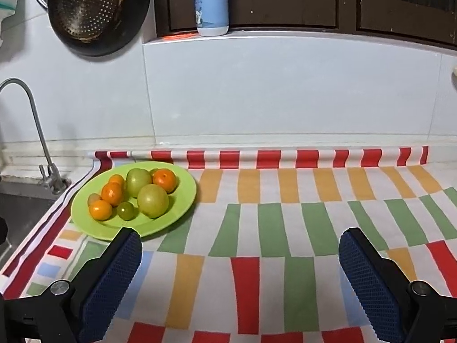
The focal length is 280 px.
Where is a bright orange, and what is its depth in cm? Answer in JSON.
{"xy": [113, 192], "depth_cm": 41.5}
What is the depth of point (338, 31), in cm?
49.8
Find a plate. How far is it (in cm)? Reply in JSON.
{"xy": [182, 198], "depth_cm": 43.2}
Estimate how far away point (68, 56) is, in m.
0.471
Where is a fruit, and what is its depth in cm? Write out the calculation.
Pixel: (152, 200)
Edges: (141, 189), (164, 213)
Apparent size = sqrt((164 - 141)^2 + (213 - 189)^2) = 33 px
True size ≈ 4.9 cm
Depth = focal length * true size / apparent size = 280 * 4.9 / 33 = 41.6 cm
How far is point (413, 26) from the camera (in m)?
0.471
